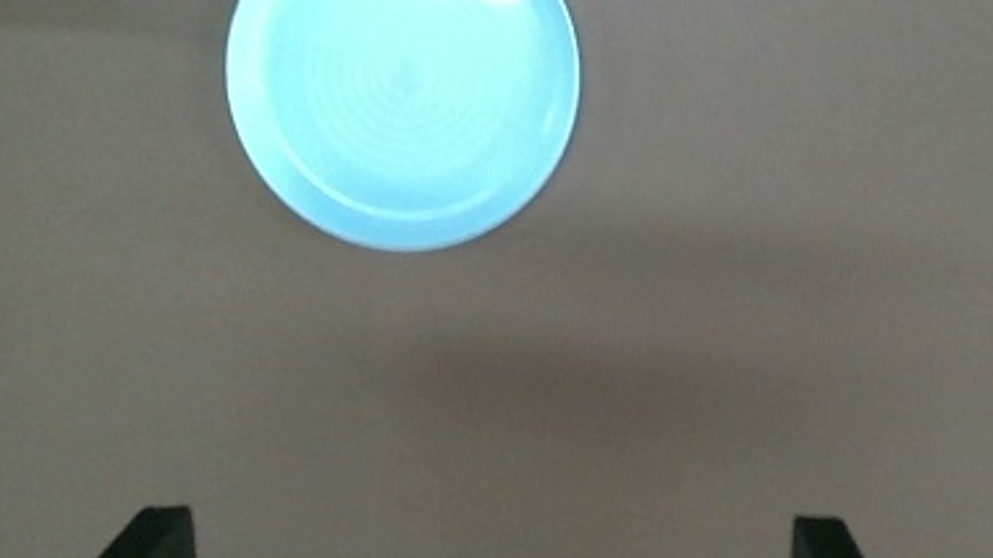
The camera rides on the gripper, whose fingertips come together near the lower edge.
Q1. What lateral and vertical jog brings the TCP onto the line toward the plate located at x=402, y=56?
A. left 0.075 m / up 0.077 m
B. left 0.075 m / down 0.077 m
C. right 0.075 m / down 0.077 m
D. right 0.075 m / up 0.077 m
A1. A. left 0.075 m / up 0.077 m

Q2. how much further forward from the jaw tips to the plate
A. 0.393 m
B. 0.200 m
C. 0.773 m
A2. A. 0.393 m

